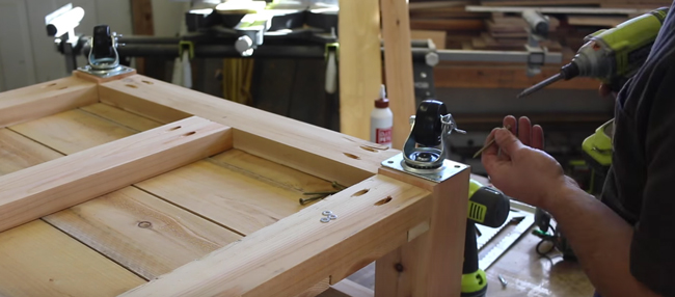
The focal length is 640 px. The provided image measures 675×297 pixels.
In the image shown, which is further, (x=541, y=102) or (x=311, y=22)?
(x=541, y=102)

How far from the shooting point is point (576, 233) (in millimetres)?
870

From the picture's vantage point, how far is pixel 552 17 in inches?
125

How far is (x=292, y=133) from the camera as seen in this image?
3.70 ft

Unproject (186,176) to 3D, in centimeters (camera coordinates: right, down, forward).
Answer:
(-25, 5, 107)

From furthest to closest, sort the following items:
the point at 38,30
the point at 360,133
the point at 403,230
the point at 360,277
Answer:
the point at 38,30
the point at 360,133
the point at 360,277
the point at 403,230

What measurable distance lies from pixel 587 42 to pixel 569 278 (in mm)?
502

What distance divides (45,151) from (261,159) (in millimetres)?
393

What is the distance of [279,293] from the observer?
0.72 metres

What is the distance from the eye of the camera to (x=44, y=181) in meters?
0.96

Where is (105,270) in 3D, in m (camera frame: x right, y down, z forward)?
(-0.29, 0.15, 0.81)

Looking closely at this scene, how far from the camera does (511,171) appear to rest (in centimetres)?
100

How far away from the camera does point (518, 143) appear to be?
1026mm

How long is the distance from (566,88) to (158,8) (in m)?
2.21

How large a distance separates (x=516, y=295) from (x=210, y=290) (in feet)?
2.47

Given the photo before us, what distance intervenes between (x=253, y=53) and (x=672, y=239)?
1851mm

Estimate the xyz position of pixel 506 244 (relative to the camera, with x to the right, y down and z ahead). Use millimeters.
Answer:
(377, 214, 1435)

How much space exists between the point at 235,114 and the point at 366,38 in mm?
1196

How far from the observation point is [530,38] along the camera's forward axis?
101 inches

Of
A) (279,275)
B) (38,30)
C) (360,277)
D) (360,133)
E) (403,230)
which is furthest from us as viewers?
(38,30)

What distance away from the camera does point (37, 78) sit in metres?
3.12

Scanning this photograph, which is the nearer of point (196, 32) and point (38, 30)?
point (196, 32)

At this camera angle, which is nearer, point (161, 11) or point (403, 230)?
point (403, 230)
